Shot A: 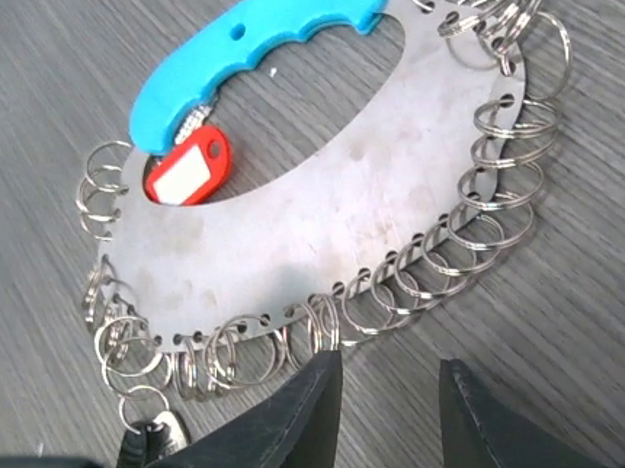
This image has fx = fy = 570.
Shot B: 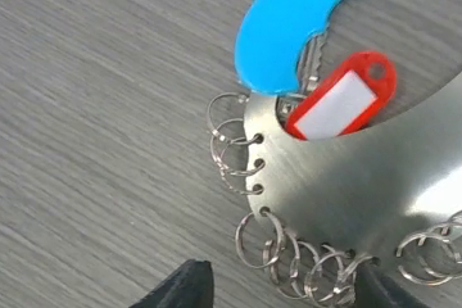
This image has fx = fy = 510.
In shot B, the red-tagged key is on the right.
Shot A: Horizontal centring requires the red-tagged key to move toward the right.
